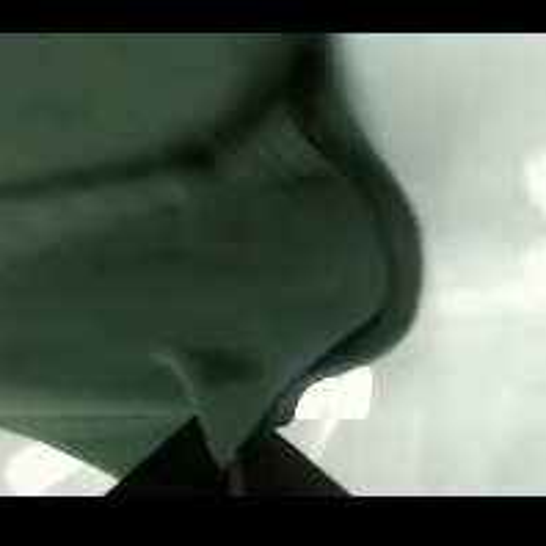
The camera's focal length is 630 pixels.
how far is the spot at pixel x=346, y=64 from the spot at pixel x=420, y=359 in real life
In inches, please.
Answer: ~3.7 in
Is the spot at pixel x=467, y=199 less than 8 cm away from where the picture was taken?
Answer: nope
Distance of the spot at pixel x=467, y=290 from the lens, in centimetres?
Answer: ~18.7 cm
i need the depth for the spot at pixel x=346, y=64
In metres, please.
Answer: ~0.175 m
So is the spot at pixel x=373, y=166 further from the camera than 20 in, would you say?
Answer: nope
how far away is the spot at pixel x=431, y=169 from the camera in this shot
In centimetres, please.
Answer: ~17.7 cm
